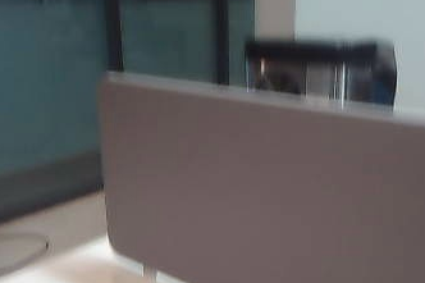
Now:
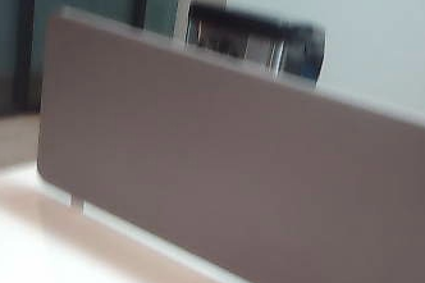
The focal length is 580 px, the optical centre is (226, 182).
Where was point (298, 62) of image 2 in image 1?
[366, 85]
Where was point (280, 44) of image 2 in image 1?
[342, 68]
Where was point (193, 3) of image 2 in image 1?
[248, 41]
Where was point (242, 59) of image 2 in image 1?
[303, 93]
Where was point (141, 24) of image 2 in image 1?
[227, 75]
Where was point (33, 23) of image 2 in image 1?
hidden
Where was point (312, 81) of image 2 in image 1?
[385, 105]
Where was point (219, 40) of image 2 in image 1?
[279, 76]
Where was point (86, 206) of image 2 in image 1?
[158, 275]
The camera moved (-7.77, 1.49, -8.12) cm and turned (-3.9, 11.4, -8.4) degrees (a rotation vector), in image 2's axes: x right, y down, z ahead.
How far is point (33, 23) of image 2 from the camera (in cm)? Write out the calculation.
Same point in image 1: hidden, so can't triangulate
Depth by eye ≈ 347.1 cm
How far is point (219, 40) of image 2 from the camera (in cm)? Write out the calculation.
Same point in image 1: (279, 76)
Lens distortion: small
Without the rotation = (279, 76) rotated by (3.9, -11.4, 8.4) degrees = (182, 35)
Parallax in x = 182 - 219 = -37 px
Pixels from centre = 182 - 226 = -44 px
Depth = (focal length * move right - pixels from centre * move ahead) / parallax = (580 * (-7.77) - (-44) * (-8.12)) / (-37) = (-4506.6 - 357.28) / (-37) = -4863.88 / (-37) = 131.5 cm
